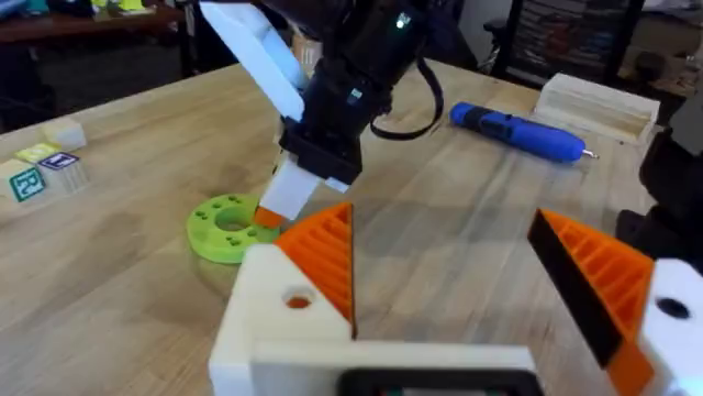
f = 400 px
Measured from the camera, the blue screwdriver is 24 inches away.
In the real world, the longest dimension of the blue screwdriver is about 10 inches.
